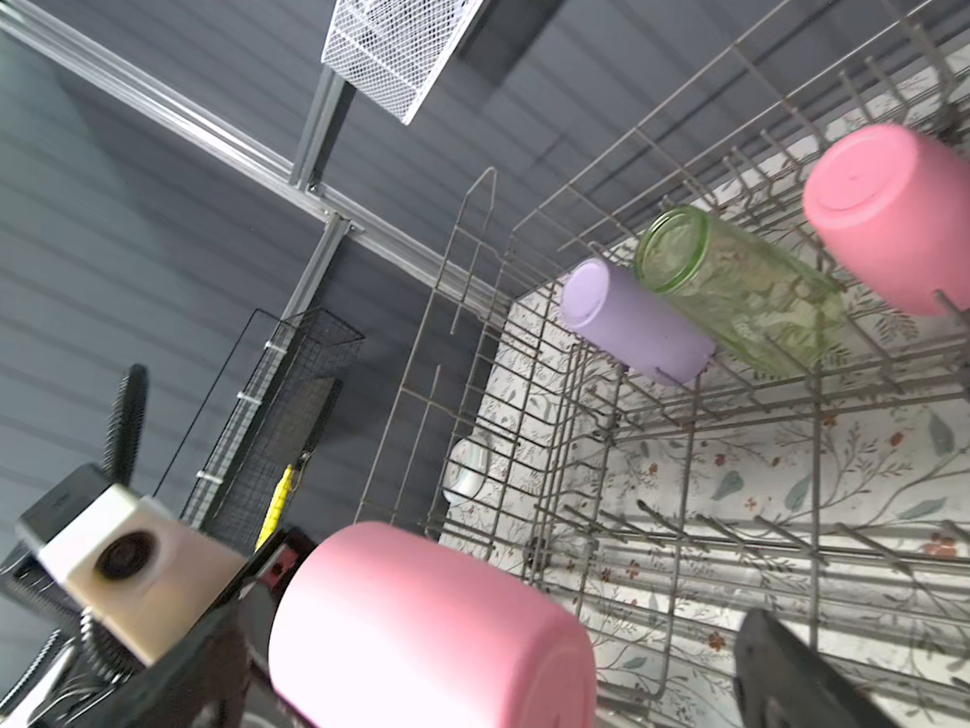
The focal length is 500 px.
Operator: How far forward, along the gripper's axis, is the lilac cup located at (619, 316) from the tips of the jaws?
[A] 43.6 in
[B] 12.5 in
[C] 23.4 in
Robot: [B]
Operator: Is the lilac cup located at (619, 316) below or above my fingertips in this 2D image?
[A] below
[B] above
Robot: [B]
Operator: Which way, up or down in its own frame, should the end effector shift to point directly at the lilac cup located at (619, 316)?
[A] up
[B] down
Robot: [B]
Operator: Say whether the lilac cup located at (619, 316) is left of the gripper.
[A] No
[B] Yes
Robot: [A]
